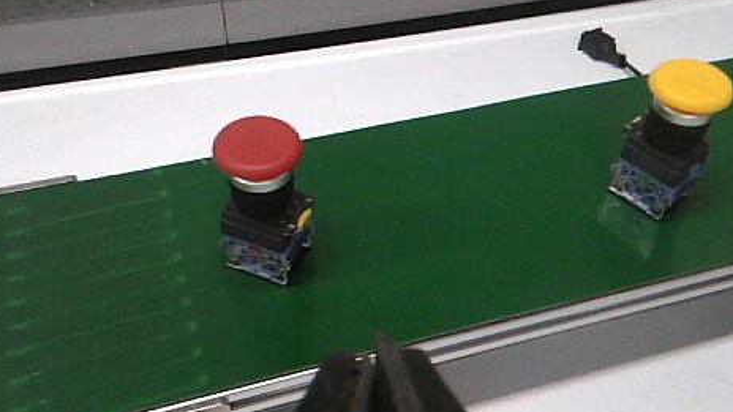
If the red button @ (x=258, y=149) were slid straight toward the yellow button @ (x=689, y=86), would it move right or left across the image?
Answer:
right
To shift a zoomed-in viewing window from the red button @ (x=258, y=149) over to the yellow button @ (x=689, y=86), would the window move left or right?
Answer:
right
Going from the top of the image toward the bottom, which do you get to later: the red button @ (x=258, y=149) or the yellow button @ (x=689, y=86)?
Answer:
the red button
